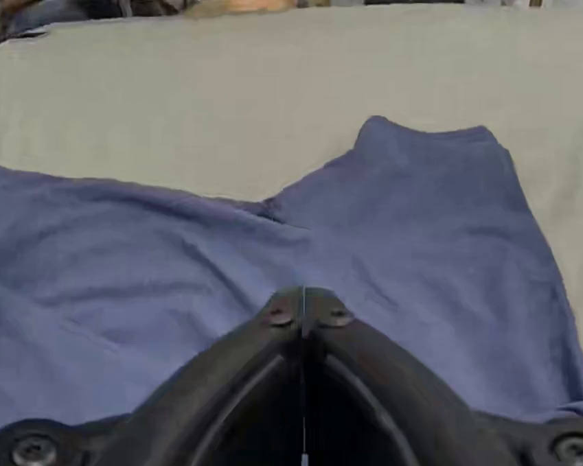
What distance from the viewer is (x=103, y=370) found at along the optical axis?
0.756 ft

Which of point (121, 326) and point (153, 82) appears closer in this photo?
point (121, 326)

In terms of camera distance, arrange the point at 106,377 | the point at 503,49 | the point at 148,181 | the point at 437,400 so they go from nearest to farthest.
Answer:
the point at 437,400 → the point at 106,377 → the point at 148,181 → the point at 503,49

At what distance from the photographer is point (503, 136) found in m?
0.368

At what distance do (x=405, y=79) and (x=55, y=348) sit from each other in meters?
0.508

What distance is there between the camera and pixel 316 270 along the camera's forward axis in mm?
276

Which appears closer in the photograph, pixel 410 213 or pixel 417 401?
pixel 417 401

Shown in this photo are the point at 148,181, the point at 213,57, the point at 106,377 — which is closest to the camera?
the point at 106,377

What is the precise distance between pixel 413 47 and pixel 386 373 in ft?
2.093

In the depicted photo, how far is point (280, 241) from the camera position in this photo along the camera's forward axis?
0.296 metres

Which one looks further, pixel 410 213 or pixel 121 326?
pixel 410 213

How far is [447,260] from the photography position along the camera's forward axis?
26.1 cm

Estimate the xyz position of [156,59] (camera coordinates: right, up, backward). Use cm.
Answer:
(-26.7, 32.3, -67.1)

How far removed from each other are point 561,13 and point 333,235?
902 millimetres

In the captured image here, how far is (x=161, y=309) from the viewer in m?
0.261

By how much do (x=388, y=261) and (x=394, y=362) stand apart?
193 mm

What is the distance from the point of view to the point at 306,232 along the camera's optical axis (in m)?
0.301

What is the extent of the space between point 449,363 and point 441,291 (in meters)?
0.052

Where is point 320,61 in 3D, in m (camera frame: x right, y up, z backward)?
(0.046, 0.270, -0.574)

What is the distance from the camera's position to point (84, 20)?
1.177m

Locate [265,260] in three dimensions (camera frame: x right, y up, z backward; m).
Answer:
(-0.019, -0.020, -0.286)

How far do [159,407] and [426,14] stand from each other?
0.899 metres

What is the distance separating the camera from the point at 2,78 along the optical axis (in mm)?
702
